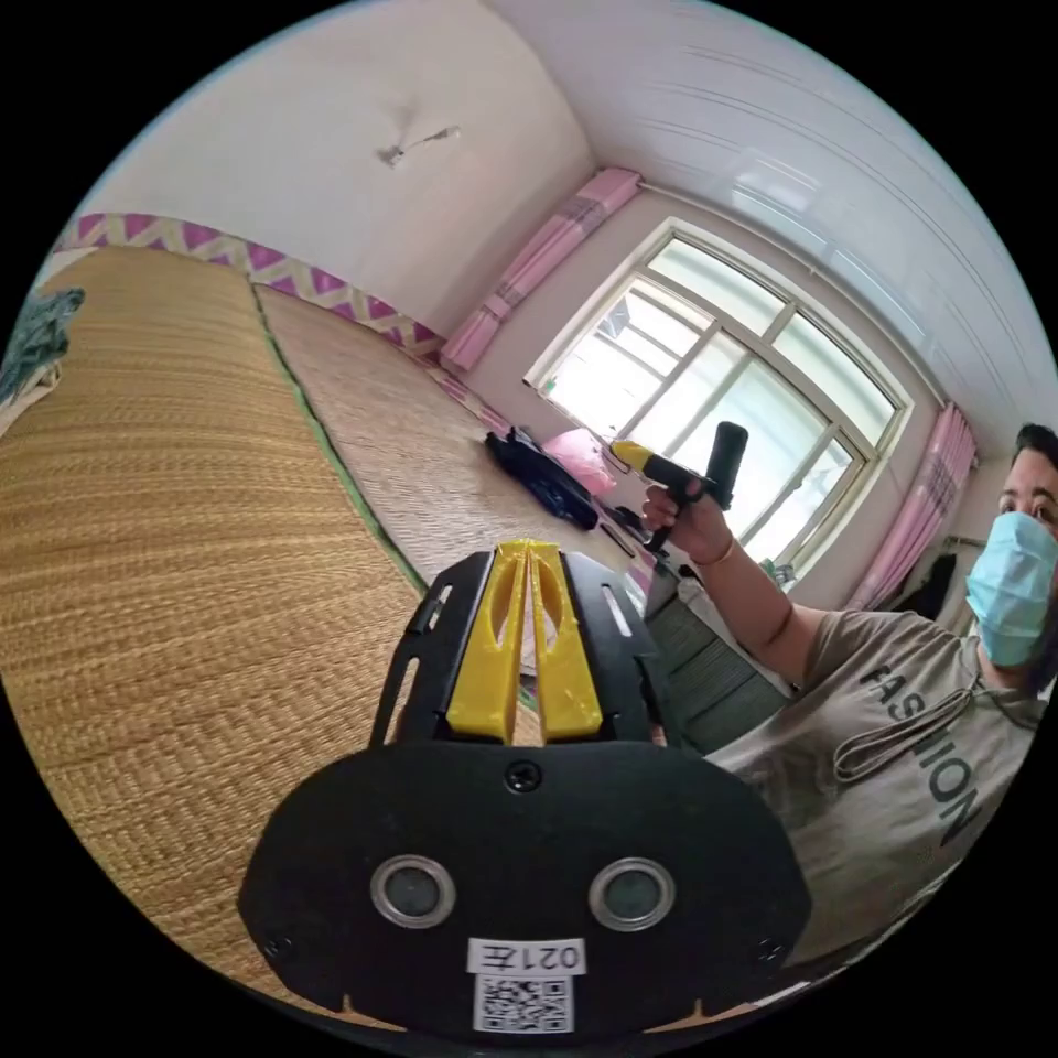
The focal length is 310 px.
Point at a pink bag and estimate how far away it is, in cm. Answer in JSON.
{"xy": [579, 450], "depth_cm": 169.0}
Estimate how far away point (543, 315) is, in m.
2.263
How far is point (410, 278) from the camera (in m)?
1.795
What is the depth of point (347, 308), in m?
1.634
